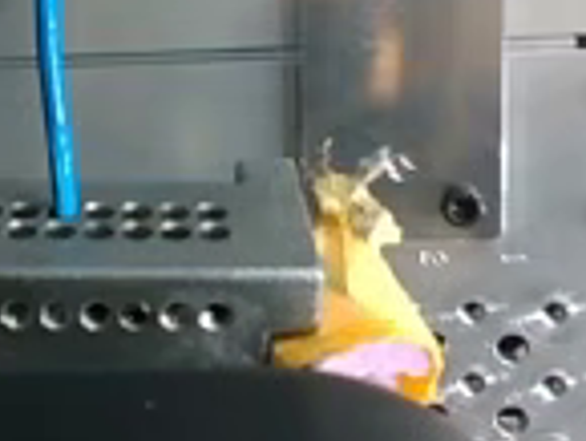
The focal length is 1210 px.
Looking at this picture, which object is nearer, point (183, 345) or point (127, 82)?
point (183, 345)

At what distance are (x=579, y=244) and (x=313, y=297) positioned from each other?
22.2 cm

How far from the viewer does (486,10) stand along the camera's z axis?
31.3 centimetres

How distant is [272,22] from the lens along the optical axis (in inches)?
12.64

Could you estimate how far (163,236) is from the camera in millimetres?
123

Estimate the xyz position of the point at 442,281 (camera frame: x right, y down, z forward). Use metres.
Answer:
(0.039, 0.016, 0.334)

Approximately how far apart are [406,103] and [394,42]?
1.6 cm

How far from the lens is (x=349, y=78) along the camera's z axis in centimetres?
32.0

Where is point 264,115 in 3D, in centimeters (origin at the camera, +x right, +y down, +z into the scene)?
(-0.7, -2.8, 32.7)

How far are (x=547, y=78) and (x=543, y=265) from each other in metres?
0.049

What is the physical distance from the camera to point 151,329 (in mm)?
118

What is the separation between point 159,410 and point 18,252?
0.038 m

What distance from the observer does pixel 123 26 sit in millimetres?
324

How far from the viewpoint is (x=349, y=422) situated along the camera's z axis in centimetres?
8.6

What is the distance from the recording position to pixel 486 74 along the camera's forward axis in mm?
317

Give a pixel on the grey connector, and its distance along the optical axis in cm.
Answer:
(90,273), 11.5 cm
